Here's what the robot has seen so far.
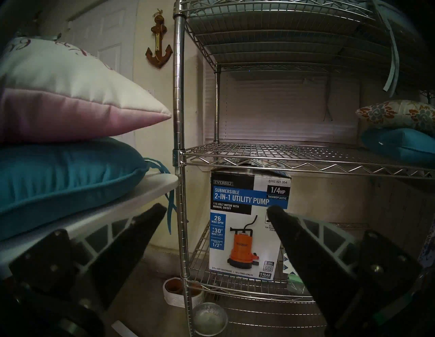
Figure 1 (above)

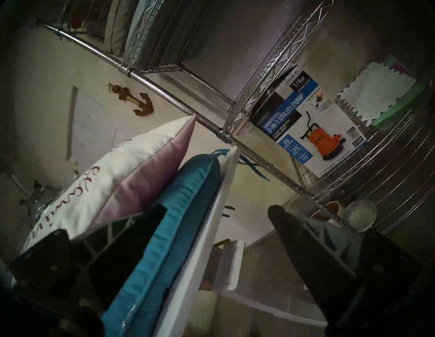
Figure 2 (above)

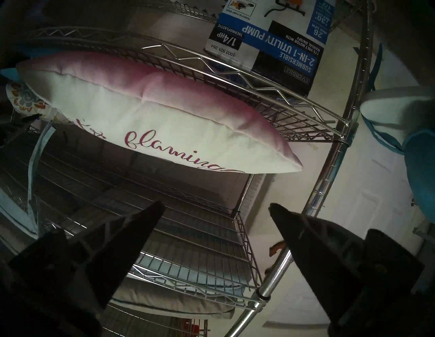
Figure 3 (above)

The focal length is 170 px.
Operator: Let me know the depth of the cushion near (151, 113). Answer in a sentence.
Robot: The cushion near (151, 113) sits about 0.217 m away.
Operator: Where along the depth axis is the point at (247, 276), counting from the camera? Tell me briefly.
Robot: About 0.390 m.
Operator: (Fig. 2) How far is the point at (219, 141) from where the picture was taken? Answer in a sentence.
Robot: That's 1.059 m.
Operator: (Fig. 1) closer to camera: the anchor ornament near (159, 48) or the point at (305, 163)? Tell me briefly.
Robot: The point at (305, 163).
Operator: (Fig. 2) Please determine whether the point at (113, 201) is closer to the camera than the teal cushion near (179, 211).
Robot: yes
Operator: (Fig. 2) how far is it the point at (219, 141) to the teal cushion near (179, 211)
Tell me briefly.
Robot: Around 0.847 m, point to point.
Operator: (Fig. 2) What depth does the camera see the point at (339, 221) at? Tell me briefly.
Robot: Roughly 0.587 m.
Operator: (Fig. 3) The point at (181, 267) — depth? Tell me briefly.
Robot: Approximately 0.337 m.
